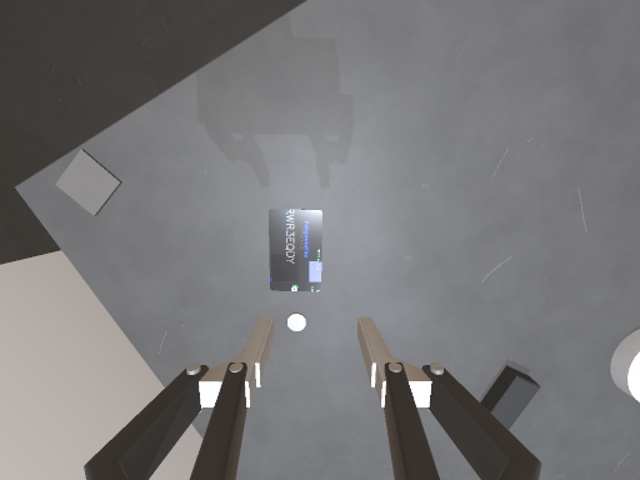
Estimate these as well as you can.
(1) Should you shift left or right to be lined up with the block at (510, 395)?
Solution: Right.
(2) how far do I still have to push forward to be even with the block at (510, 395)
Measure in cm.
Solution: Around 11.4 centimeters.
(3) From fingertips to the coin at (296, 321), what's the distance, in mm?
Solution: Around 155 millimeters.
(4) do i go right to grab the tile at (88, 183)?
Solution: Nope.
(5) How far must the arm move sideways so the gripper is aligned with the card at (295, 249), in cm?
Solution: 2.1 centimeters to the left.
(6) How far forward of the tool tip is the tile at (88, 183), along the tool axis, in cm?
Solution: Around 13.9 centimeters.
